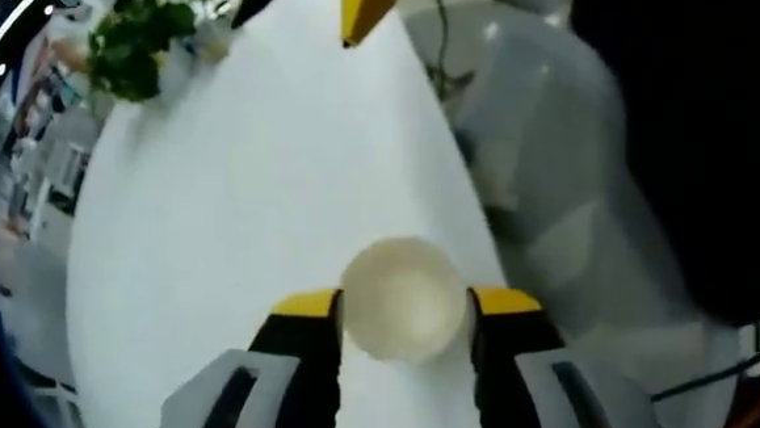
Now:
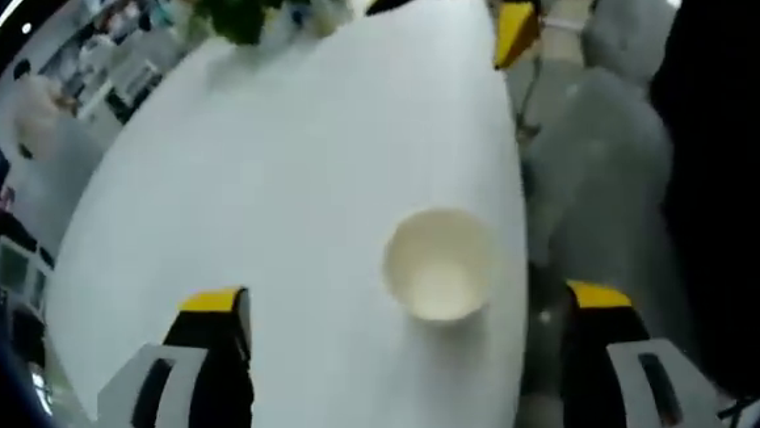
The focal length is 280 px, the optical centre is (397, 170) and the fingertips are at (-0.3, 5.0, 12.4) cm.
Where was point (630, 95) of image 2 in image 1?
[554, 31]
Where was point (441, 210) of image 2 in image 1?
[389, 237]
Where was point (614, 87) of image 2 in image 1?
[534, 27]
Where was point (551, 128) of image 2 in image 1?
[482, 74]
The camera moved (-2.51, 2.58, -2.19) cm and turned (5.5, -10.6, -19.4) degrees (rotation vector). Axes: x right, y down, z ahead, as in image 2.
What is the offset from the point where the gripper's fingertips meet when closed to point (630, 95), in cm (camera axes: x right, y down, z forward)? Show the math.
Match in image 1: (554, 31)
Lens distortion: too large to triangulate
Estimated depth ≈ 18.6 cm
Right of the camera ≈ 21.7 cm
Down from the camera ≈ -7.1 cm
Offset = (right, down, depth) − fingertips = (21.7, -7.1, 18.6) − (-0.3, 5.0, 12.4) = (22.0, -12.1, 6.2) cm
Is that point where the fingertips would close? no
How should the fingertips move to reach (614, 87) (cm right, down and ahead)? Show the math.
Match in image 1: (534, 27)
Lens distortion: too large to triangulate
Estimated depth ≈ 20.1 cm
Right of the camera ≈ 21.0 cm
Down from the camera ≈ -8.1 cm
Offset = (right, down, depth) − fingertips = (21.0, -8.1, 20.1) − (-0.3, 5.0, 12.4) = (21.3, -13.1, 7.7) cm
Is that point where the fingertips would close? no
